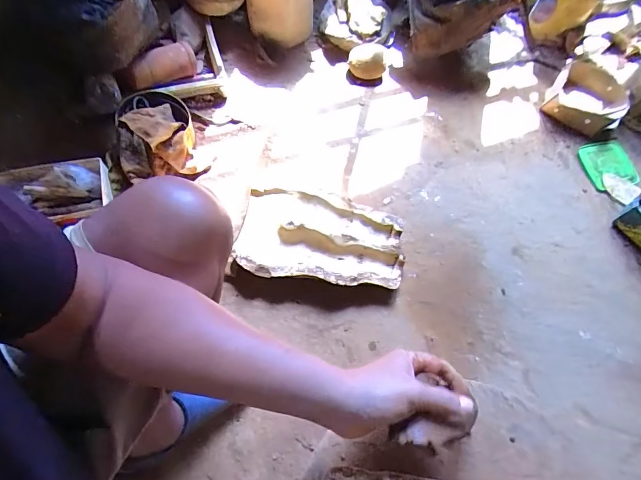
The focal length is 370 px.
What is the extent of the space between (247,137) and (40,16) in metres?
0.453

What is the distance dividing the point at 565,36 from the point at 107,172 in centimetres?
125.5

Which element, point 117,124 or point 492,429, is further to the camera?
point 117,124

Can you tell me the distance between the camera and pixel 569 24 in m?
1.035

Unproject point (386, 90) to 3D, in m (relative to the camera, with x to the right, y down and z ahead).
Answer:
(0.181, -0.410, 1.027)

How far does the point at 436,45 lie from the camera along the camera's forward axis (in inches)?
40.35

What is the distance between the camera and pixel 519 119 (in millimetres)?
1013

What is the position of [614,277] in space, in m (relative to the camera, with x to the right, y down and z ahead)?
(0.672, 0.085, 0.855)

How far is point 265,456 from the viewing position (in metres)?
0.674

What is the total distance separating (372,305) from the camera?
0.796 m

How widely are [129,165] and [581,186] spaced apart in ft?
3.553

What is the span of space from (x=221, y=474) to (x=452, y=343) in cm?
49.7

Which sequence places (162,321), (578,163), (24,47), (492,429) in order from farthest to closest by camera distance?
(578,163) > (24,47) > (492,429) > (162,321)

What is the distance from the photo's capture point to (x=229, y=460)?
0.666m

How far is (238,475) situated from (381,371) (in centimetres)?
45.9

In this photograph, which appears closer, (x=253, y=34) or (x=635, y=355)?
(x=635, y=355)

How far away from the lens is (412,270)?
82.5cm

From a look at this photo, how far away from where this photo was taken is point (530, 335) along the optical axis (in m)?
0.786

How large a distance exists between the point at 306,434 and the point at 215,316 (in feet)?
1.508

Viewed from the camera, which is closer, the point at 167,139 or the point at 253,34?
the point at 167,139

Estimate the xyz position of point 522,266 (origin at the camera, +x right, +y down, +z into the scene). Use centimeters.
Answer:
(45.7, 6.1, 84.7)

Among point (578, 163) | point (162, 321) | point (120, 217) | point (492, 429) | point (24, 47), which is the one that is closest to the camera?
point (162, 321)

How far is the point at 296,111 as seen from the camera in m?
0.987
